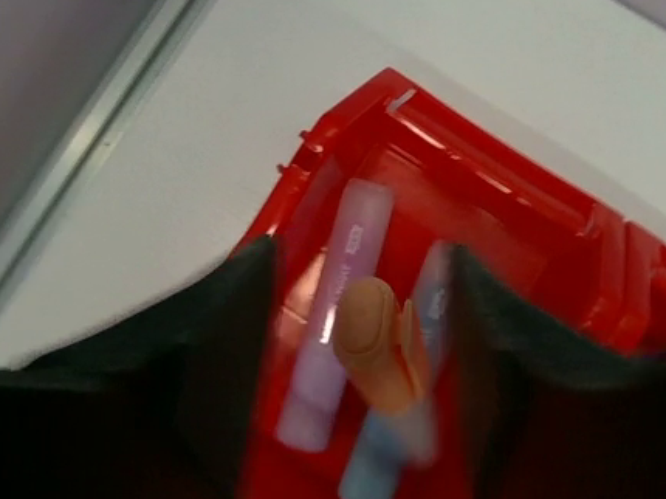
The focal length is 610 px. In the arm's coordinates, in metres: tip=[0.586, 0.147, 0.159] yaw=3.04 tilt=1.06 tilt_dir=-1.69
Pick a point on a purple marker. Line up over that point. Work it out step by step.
Purple marker: at (318, 378)
Spot straight below the gripper: (360, 274)
Gap right in the picture ≈ -0.017 m
Gap up in the picture ≈ -0.044 m
Picture right, in the arm's axes = (cos(yaw), sin(yaw)) = (cos(3.04), sin(3.04)) = (-0.995, 0.101)
Picture up, in the arm's axes = (-sin(yaw), cos(yaw)) = (-0.101, -0.995)
Move = gap right × picture right + gap up × picture up = -0.017 × (-0.995, 0.101) + (-0.044) × (-0.101, -0.995) = (0.021, 0.042) m
Target = tip + move = (0.586, 0.147) + (0.021, 0.042) = (0.607, 0.189) m
Length of the move = √(0.021² + 0.042²) = 0.047 m
Lined up before the move (within 0.02 m)? 0.047 ≥ 0.02, so no
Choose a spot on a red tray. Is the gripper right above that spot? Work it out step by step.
Red tray: at (556, 244)
Spot straight below the gripper: (360, 274)
Gap right in the picture ≈ 0.081 m
Gap up in the picture ≈ 0.013 m
Picture right, in the arm's axes = (cos(yaw), sin(yaw)) = (cos(3.04), sin(3.04)) = (-0.995, 0.101)
Picture up, in the arm's axes = (-sin(yaw), cos(yaw)) = (-0.101, -0.995)
Move = gap right × picture right + gap up × picture up = 0.081 × (-0.995, 0.101) + 0.013 × (-0.101, -0.995) = (-0.082, -0.005) m
Target = tip + move = (0.586, 0.147) + (-0.082, -0.005) = (0.504, 0.142) m
Length of the move = √((-0.082)² + (-0.005)²) = 0.082 m
Lined up (within 0.02 m)? 0.082 ≥ 0.02, so no
